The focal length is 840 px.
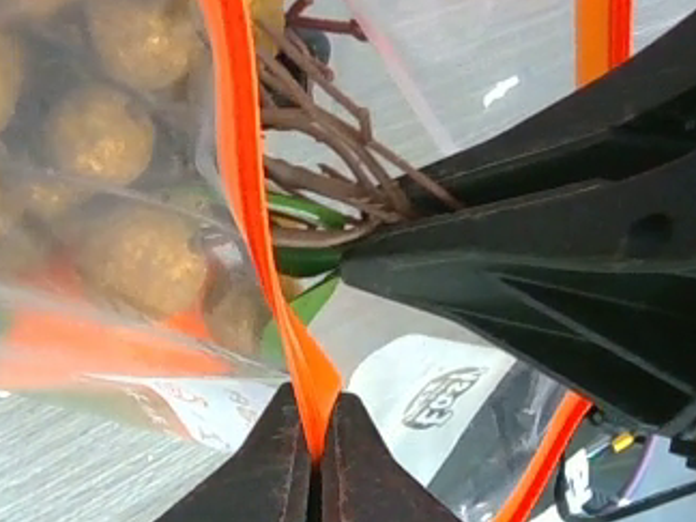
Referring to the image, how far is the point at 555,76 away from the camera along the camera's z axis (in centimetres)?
51.4

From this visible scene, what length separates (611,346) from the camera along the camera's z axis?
0.546 ft

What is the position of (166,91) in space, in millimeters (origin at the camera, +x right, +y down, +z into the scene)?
(-37, -35, 173)

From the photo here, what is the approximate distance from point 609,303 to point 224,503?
4.04 inches

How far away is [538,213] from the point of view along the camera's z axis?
0.15 metres

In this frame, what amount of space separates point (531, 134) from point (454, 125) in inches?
11.94

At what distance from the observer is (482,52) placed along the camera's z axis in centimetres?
47.4

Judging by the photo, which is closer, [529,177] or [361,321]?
[529,177]

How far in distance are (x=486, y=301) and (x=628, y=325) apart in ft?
0.10

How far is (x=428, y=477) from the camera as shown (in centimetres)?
46.4

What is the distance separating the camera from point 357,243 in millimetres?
185

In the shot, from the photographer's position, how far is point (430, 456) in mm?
466

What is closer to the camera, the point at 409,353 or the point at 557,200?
the point at 557,200

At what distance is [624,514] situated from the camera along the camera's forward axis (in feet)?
1.92

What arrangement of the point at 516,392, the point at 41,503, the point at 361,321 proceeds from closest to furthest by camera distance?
the point at 41,503, the point at 361,321, the point at 516,392

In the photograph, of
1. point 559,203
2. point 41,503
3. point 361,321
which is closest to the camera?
point 559,203

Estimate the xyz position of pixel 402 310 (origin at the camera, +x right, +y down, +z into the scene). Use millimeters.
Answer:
(29, 27, 448)

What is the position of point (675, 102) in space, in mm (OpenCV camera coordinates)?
(53, -26, 140)

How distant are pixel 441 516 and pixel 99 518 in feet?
0.97

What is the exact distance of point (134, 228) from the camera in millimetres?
173

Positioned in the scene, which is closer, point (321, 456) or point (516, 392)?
point (321, 456)

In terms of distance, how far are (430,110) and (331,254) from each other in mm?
282

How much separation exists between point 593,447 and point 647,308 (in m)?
0.43
